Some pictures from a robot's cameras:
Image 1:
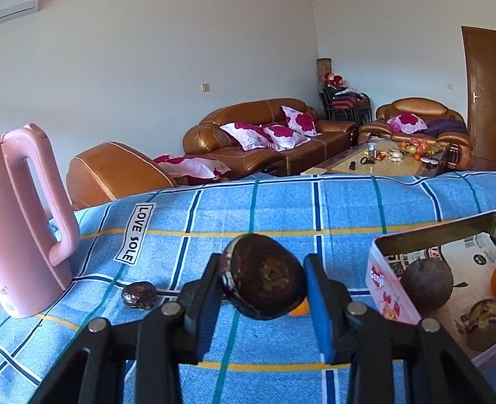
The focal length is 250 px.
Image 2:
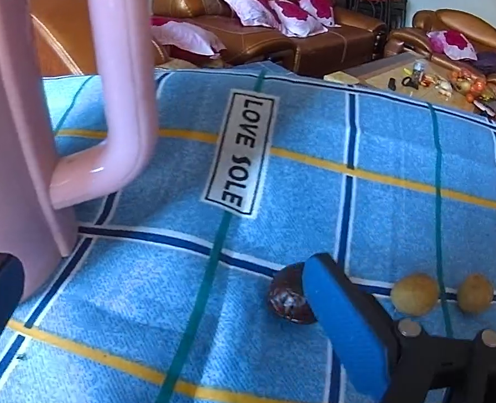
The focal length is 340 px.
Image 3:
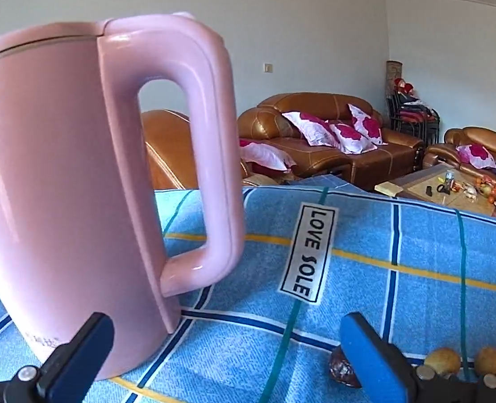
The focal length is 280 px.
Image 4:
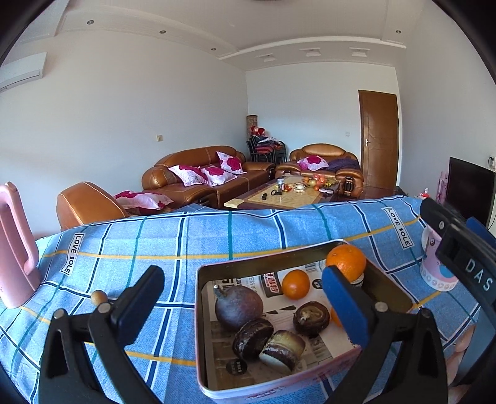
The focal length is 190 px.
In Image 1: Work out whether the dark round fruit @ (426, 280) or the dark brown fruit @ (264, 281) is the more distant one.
It would be the dark round fruit.
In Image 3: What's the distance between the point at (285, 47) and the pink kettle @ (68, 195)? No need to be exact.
My estimate is 9 ft.
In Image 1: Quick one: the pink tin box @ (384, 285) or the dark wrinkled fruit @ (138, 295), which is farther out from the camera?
The dark wrinkled fruit, it's more distant.
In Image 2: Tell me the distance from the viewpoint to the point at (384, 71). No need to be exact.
About 5 ft.
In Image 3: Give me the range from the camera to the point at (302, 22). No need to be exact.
8 ft from the camera.
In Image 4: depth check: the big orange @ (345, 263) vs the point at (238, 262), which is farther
The point at (238, 262) is further away.
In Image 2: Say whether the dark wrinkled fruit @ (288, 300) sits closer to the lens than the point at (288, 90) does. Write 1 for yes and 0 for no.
1
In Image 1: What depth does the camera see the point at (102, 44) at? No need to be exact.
Roughly 5 ft.
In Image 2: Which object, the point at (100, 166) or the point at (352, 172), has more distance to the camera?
The point at (352, 172), I'd say.
